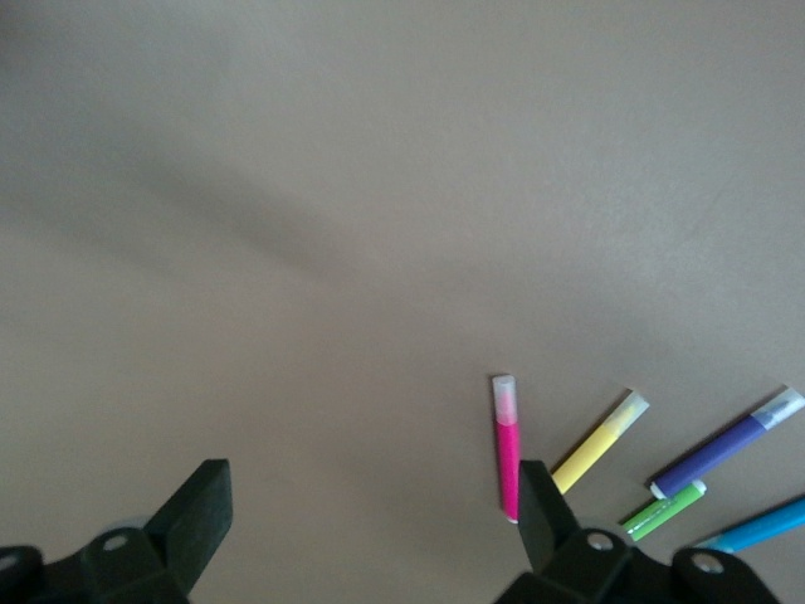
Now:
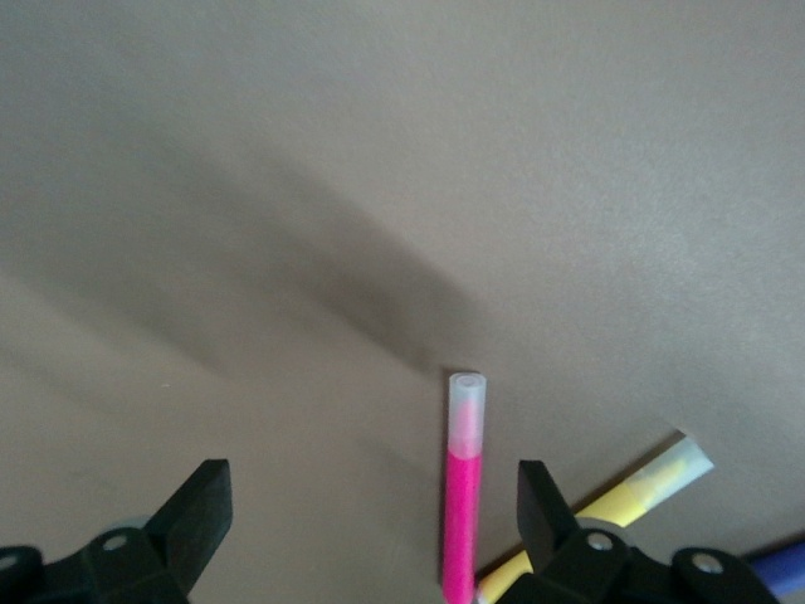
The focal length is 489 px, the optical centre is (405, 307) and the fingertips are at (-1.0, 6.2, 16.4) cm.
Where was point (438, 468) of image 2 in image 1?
[491, 431]
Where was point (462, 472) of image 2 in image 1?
[507, 433]
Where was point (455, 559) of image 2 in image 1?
[510, 486]
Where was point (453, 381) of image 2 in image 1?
[495, 381]
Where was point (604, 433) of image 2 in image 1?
[585, 397]
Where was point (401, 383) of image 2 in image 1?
[464, 386]
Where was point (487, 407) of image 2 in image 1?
[517, 393]
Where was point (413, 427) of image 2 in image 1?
[474, 410]
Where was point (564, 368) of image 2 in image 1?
[556, 364]
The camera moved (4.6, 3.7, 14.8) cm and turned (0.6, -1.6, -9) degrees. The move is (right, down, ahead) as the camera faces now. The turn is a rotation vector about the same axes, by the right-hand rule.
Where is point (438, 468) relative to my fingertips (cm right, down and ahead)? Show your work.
In image 1: (491, 431)
Lens distortion: small
Without the rotation = (491, 431) rotated by (-0.6, 1.6, 9) degrees = (484, 450)
Shift in x = 484 - 438 = 46 px
Pixels from centre = 484 - 405 = 79 px
Depth = (focal length · move right - pixels from centre · move ahead) / shift = (489 · 4.6 - 79 · 14.8) / 46 = (2249.4 - 1169.2) / 46 = 1080.2 / 46 = 23.5 cm
Right of the camera = (x - centre x) · depth / focal length = (438 - 405) · 23.5 / 489 = 1.6 cm
Down from the camera = (y - centre y) · depth / focal length = (468 - 307) · 23.5 / 489 = 7.7 cm
Offset = (right, down, depth) - fingertips = (1.6, 7.7, 23.5) - (-1.0, 6.2, 16.4) = (2.6, 1.5, 7.1) cm
If I closed now, would that point be between the fingertips? no
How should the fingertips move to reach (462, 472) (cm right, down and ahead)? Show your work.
In image 1: (507, 433)
Lens distortion: small
Without the rotation = (507, 433) rotated by (-0.6, 1.6, 9) degrees = (500, 455)
Shift in x = 500 - 462 = 38 px
Pixels from centre = 500 - 405 = 95 px
Depth = (focal length · move right - pixels from centre · move ahead) / shift = (489 · 4.6 - 95 · 14.8) / 38 = (2249.4 - 1406) / 38 = 843.4 / 38 = 22.2 cm
Right of the camera = (x - centre x) · depth / focal length = (462 - 405) · 22.2 / 489 = 2.6 cm
Down from the camera = (y - centre y) · depth / focal length = (472 - 307) · 22.2 / 489 = 7.5 cm
Offset = (right, down, depth) - fingertips = (2.6, 7.5, 22.2) - (-1.0, 6.2, 16.4) = (3.6, 1.3, 5.8) cm
If I closed now, would that point be between the fingertips? no
